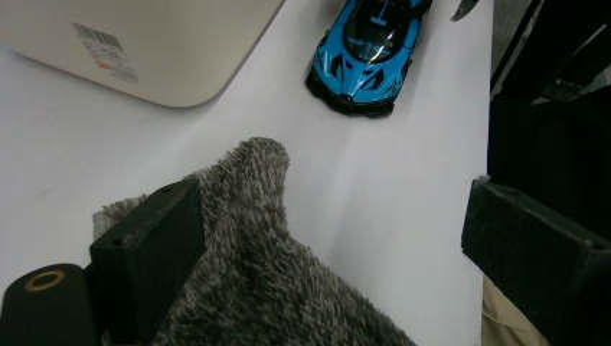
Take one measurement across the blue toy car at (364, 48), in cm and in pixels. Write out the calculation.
Real span: about 6.4 cm
Edges: (327, 36), (410, 64)
Span in the image = sqrt((410 - 327)^2 + (64 - 36)^2) = 88 px
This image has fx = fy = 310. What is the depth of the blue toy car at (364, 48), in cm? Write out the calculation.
Distance = focal length * real span / span in the image = 310 * 6.4 / 88 = 22.5 cm
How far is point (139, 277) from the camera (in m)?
0.06
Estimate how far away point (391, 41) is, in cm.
22.9
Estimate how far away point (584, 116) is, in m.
0.32
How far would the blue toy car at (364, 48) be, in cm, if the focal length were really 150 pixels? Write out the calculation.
Distance = focal length * real span / span in the image = 150 * 6.4 / 88 = 10.9 cm
